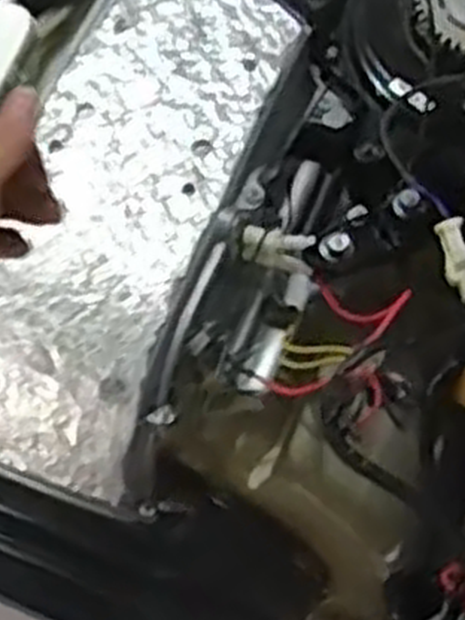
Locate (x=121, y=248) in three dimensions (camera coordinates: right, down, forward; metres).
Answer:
(-0.059, -0.032, 0.556)

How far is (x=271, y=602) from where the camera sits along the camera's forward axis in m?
0.743

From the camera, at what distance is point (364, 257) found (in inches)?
24.20

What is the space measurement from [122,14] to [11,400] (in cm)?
23.5

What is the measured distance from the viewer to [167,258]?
1.815ft

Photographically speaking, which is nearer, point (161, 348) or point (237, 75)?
point (161, 348)

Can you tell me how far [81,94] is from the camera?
1.989 ft

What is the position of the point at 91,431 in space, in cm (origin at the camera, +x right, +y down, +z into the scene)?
(-7.7, 6.6, 55.7)

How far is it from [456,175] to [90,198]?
212mm

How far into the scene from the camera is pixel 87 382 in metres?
0.546

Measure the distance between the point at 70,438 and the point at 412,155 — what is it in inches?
10.08

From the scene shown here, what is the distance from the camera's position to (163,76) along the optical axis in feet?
1.992

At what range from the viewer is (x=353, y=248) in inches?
24.16

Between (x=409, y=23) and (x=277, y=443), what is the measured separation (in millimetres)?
259

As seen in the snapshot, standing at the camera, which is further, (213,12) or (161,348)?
(213,12)

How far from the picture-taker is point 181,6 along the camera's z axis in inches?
24.63

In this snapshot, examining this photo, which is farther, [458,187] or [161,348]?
[458,187]

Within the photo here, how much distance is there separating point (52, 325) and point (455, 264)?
214 mm

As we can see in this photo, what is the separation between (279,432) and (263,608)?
0.198 meters

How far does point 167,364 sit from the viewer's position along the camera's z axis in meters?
0.552

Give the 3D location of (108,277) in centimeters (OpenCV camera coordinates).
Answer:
(-6.6, -1.6, 55.1)
